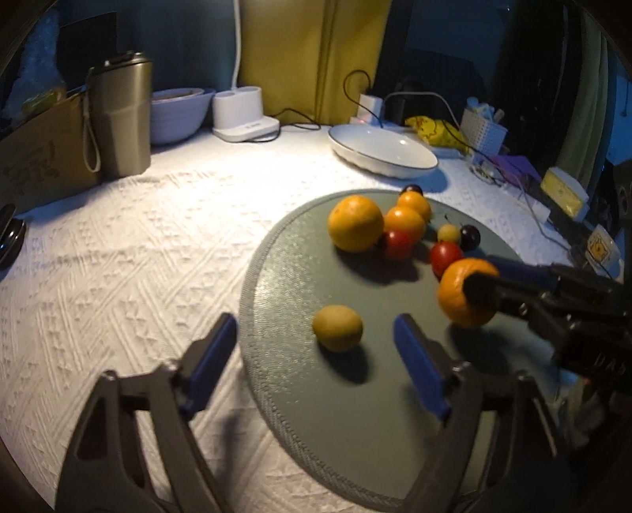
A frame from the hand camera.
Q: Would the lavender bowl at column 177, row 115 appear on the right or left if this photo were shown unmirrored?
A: Left
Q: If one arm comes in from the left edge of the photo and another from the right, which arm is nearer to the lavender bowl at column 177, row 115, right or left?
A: Left
